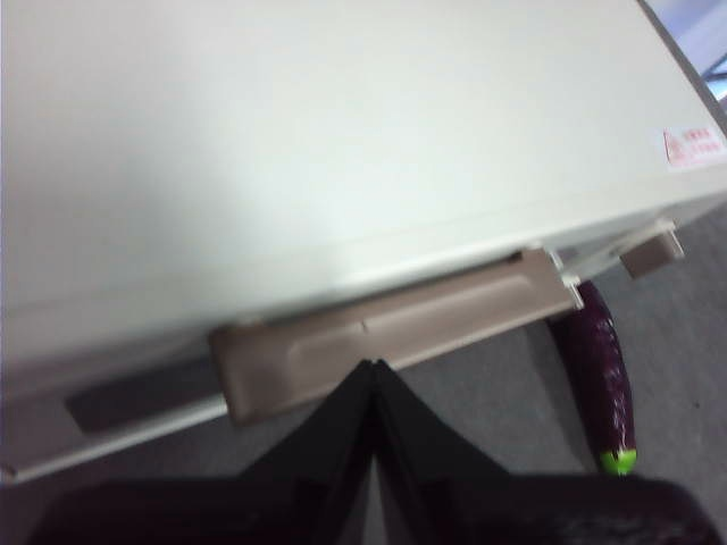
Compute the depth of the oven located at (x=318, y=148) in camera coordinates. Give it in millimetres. 173mm
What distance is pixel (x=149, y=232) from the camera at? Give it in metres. 0.141m
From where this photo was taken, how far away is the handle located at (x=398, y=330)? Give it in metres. 0.172m
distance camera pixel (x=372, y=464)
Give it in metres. 0.119m
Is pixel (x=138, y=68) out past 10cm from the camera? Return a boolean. True
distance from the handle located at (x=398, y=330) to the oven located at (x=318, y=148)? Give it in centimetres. 6.7cm
